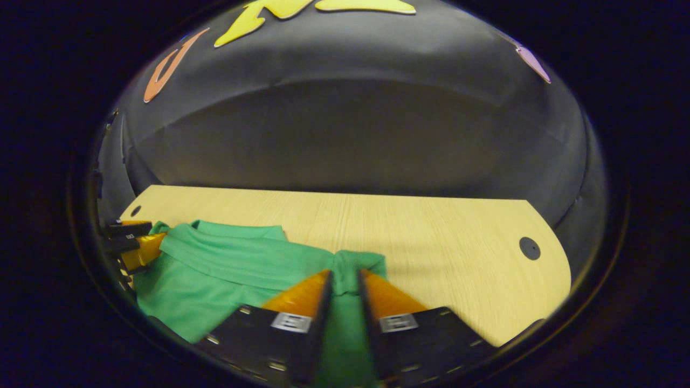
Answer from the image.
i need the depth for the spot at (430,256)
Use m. 0.160 meters
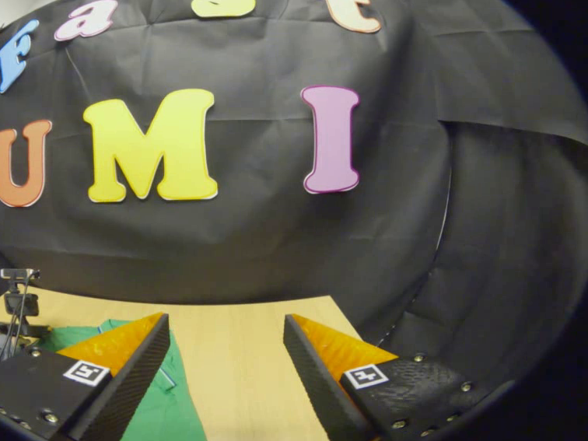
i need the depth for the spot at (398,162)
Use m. 0.742 meters
